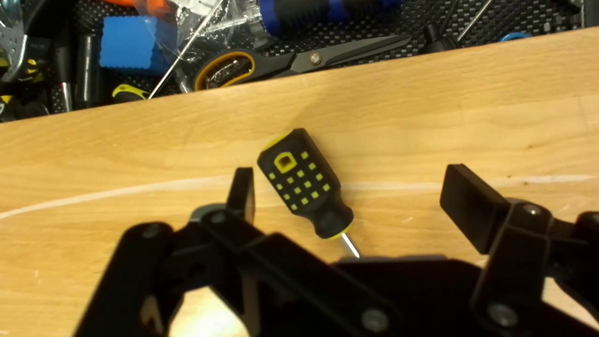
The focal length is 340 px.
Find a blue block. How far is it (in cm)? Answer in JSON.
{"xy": [132, 55], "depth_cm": 29.7}
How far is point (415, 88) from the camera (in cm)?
18.2
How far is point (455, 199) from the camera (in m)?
0.154
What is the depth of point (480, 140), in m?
0.180
